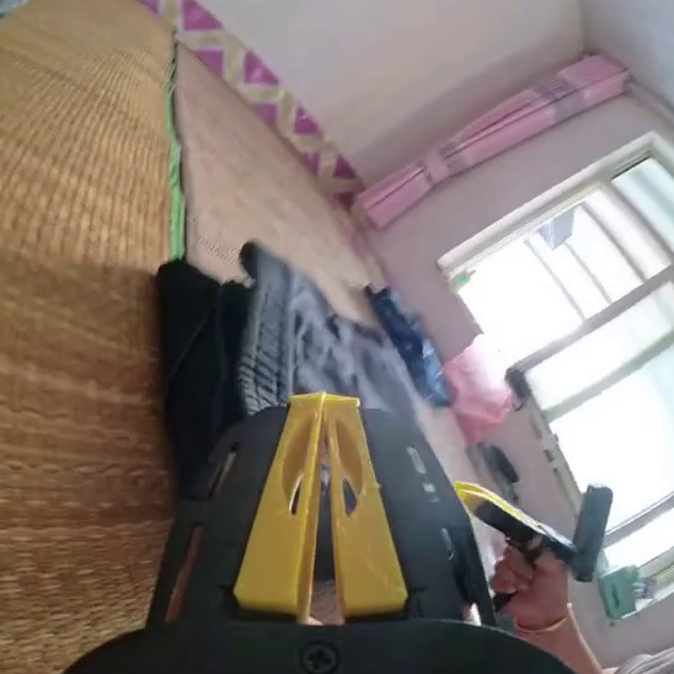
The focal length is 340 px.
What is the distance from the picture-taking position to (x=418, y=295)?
2.907 meters

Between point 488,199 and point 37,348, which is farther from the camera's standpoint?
point 488,199

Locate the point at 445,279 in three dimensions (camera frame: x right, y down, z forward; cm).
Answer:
(91.4, -49.7, 284.6)

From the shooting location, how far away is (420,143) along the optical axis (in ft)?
10.420

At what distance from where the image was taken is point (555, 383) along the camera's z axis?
2412 millimetres

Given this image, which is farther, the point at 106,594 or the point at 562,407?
the point at 562,407

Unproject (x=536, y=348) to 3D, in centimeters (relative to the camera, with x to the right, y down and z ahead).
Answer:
(162.4, 5.0, 255.4)

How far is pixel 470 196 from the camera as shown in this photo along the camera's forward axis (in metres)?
2.935

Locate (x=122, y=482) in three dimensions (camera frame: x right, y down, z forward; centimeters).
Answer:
(-15.1, 9.7, 19.9)

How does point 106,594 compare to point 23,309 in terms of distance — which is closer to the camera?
point 106,594

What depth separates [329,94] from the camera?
2.552m

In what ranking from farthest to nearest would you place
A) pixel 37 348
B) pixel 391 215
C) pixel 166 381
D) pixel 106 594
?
1. pixel 391 215
2. pixel 166 381
3. pixel 37 348
4. pixel 106 594

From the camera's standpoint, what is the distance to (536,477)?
6.772 ft

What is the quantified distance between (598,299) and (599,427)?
1.082m

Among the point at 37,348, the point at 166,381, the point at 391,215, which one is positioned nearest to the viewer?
the point at 37,348

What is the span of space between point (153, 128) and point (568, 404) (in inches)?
115.51

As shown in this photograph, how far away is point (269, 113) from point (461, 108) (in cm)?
183.2

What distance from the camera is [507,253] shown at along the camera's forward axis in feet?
9.621

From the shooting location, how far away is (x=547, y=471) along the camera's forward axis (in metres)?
2.052

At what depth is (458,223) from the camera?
2934mm

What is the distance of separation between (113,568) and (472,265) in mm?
3120

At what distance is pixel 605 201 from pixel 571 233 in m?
0.502

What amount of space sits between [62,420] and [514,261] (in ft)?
10.936
